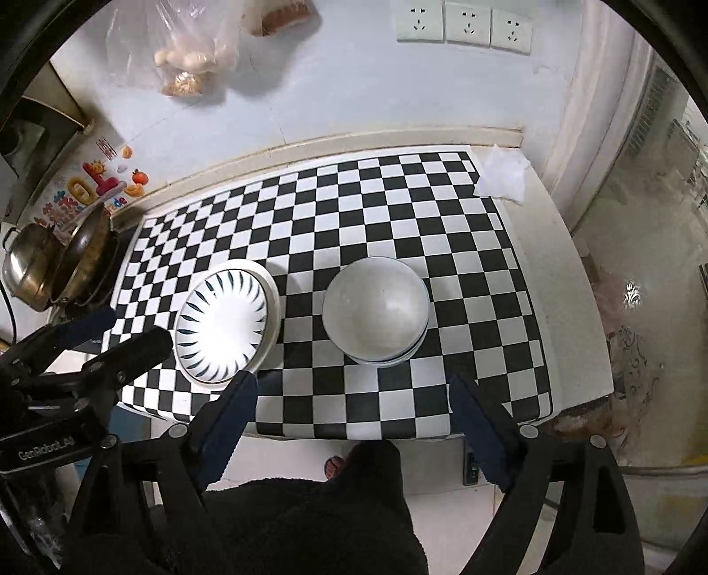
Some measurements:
Who is nearer to the camera, point [353, 73] or point [260, 476]? point [353, 73]
Who is nearer to the camera, point [449, 489] or point [259, 440]? point [449, 489]
Who is nearer to the camera, point [546, 298] or point [144, 386]? point [546, 298]
What's the depth to point [213, 286] in centimeters? 40.5 centimeters
Checking: how far is point [213, 286] from point [353, 73] in centimeters? 45.8 centimeters
